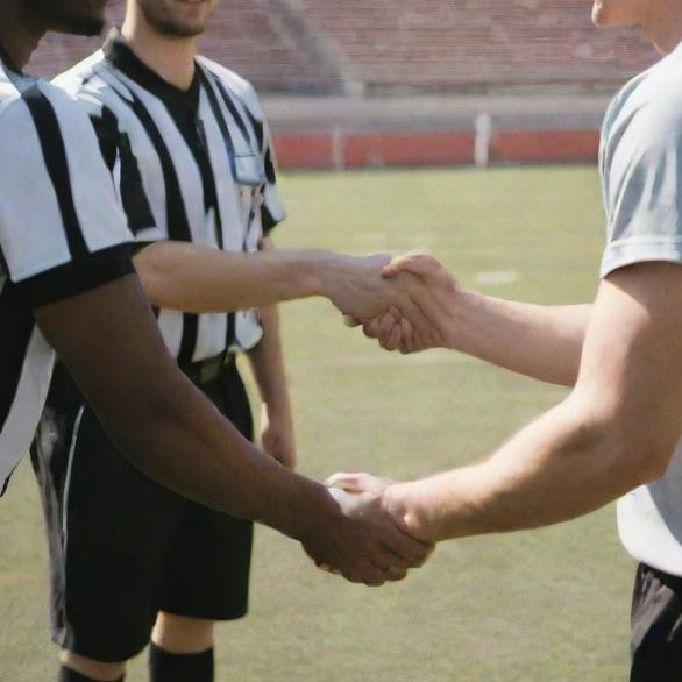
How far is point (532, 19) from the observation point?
3324cm

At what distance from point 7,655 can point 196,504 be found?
1.33 m

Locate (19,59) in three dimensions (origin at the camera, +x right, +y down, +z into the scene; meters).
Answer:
(-0.46, -0.40, 2.22)

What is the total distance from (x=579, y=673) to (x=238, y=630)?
3.47 ft

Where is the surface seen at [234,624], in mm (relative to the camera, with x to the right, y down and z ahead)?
(-322, 860, 4750)

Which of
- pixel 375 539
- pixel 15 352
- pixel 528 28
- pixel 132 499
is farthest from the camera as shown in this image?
pixel 528 28

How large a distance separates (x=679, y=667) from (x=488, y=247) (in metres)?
11.4

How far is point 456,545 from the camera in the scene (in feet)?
17.8

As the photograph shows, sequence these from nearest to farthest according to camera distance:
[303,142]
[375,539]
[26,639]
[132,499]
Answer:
[375,539] < [132,499] < [26,639] < [303,142]

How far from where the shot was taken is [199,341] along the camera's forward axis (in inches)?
136

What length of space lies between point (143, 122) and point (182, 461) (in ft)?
4.59

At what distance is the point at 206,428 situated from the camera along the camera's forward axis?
223cm

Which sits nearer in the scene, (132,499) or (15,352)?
(15,352)

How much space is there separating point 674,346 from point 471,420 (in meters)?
5.48

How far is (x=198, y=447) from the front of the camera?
2.23 metres

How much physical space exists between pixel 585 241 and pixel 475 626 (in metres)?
9.36

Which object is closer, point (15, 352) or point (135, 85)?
point (15, 352)

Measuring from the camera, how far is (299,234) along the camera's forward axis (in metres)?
14.2

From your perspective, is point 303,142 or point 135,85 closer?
point 135,85

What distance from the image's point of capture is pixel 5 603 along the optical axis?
16.3 ft

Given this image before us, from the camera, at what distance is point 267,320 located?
388 centimetres

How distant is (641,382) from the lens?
72.2 inches

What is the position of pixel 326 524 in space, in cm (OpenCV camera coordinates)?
(-2, 30, 253)
